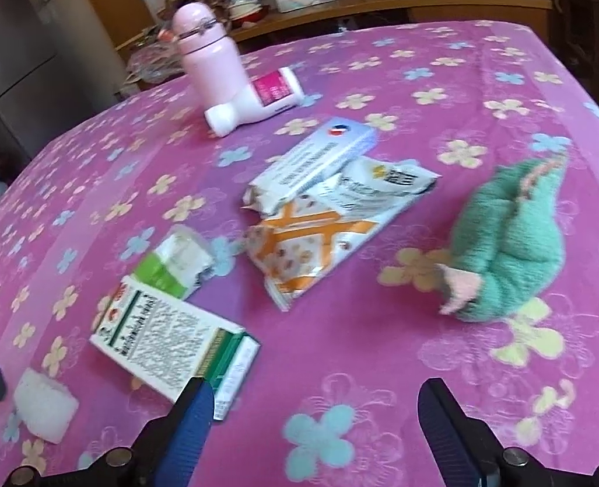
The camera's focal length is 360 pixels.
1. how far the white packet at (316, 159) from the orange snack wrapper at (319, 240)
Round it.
roughly 0.11 meters
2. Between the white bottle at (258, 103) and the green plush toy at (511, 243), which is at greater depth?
the white bottle
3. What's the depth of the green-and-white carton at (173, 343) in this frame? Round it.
roughly 0.18 meters
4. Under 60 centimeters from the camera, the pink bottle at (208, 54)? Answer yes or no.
yes
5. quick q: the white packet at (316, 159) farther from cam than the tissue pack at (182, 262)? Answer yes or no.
yes
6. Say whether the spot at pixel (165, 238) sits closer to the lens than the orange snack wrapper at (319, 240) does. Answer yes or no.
no
